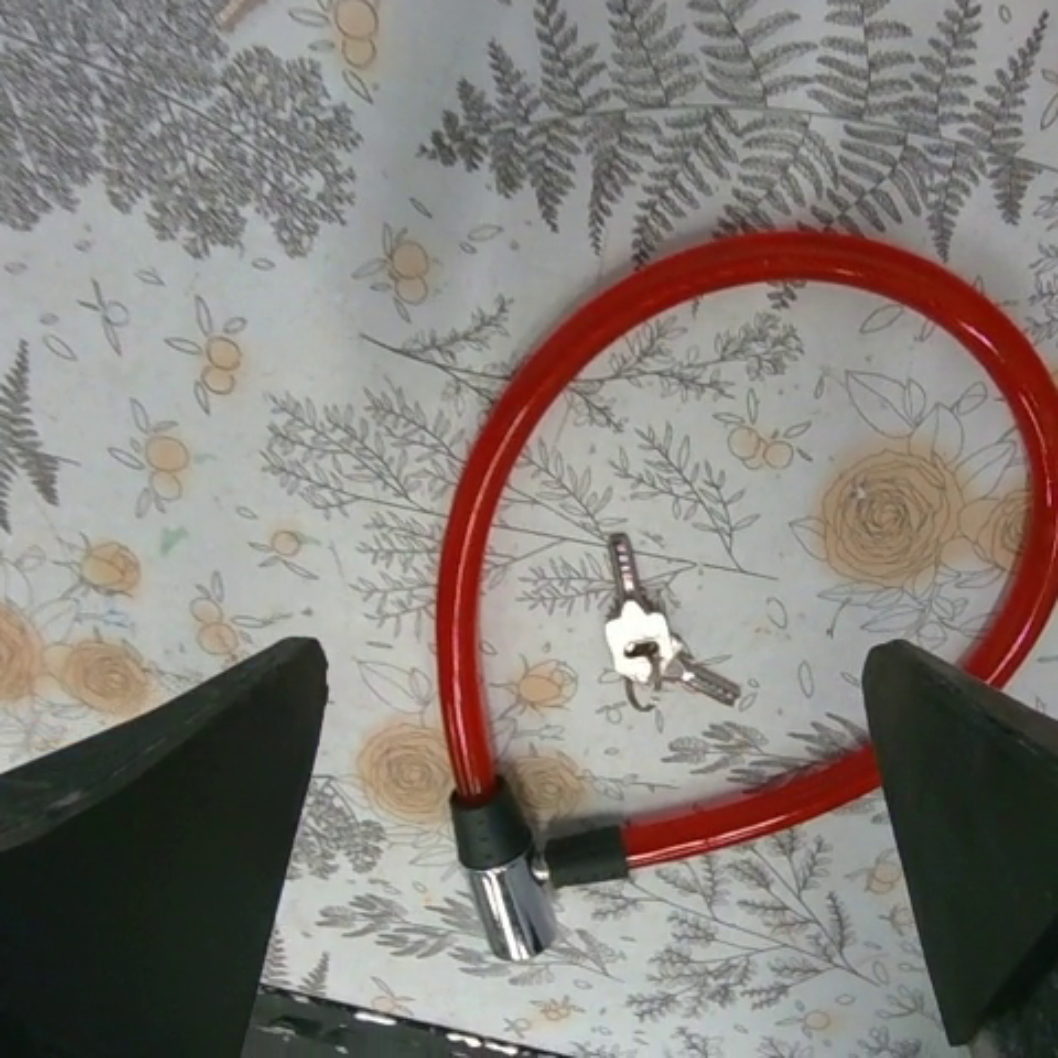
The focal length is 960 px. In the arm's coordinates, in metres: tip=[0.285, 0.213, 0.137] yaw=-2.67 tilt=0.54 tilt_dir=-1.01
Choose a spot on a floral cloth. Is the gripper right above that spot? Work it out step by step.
Floral cloth: at (173, 243)
Where the gripper would land: (624, 449)
Offset right in the picture ≈ -0.123 m
Offset up in the picture ≈ 0.058 m
Picture right, in the arm's axes = (cos(yaw), sin(yaw)) = (cos(-2.67), sin(-2.67)) = (-0.891, -0.454)
Picture up, in the arm's axes = (-sin(yaw), cos(yaw)) = (0.454, -0.891)
Move = offset right × picture right + offset up × picture up = -0.123 × (-0.891, -0.454) + 0.058 × (0.454, -0.891) = (0.136, 0.004) m
Target = tip + move = (0.285, 0.213) + (0.136, 0.004) = (0.421, 0.217) m
Length of the move = √(0.136² + 0.004²) = 0.136 m
Lined up (within 0.02 m)? 0.136 ≥ 0.02, so no
